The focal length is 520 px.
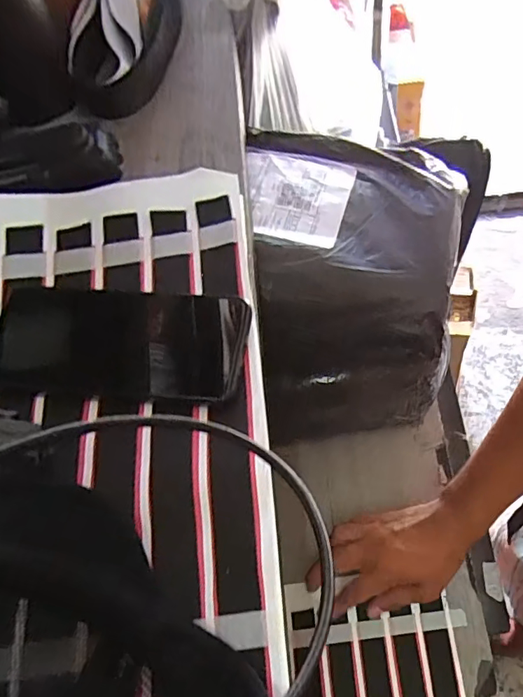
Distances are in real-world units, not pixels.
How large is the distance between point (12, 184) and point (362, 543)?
1.326ft

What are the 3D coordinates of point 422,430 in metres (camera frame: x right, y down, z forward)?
(0.201, 0.101, 0.610)

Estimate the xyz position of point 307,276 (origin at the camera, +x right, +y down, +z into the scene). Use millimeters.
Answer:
(41, -52, 435)

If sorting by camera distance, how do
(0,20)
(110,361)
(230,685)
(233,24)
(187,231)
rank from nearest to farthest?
1. (230,685)
2. (110,361)
3. (187,231)
4. (0,20)
5. (233,24)

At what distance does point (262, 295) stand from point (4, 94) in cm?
25.4

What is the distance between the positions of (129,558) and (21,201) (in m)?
0.288

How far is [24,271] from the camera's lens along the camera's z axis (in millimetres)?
433

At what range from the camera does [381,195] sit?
472mm

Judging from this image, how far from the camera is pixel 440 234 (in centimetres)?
44.3

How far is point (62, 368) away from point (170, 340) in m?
0.072

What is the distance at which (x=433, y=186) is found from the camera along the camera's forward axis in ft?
1.538

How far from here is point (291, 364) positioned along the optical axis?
0.514 metres

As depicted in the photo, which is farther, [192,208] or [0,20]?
[0,20]

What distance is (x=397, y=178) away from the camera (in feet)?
1.569

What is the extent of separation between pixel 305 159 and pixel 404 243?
12.8 cm

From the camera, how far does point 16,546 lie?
27.5 cm

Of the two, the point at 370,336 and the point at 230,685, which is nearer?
the point at 230,685

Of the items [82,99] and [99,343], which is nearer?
[99,343]

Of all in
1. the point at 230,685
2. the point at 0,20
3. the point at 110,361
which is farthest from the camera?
the point at 0,20

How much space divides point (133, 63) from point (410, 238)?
269mm

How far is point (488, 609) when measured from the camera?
489mm

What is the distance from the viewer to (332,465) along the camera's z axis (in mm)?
580

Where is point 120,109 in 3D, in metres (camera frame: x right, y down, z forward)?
(-0.105, -0.184, 0.525)
